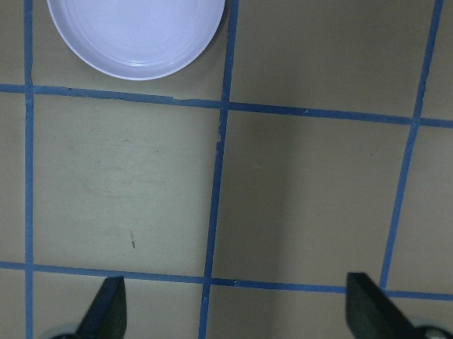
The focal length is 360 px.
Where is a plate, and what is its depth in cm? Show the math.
Position in the image: (138, 22)
Opposite edges: (54, 22), (219, 22)
Size in pixels = 219 - 54 = 165 px
Physical size ≈ 18.6 cm
Depth = focal length * physical size / size in pixels = 360 * 18.6 / 165 = 40.6 cm
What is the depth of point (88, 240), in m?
0.484
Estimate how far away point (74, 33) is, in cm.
41.9
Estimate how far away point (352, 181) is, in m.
0.471
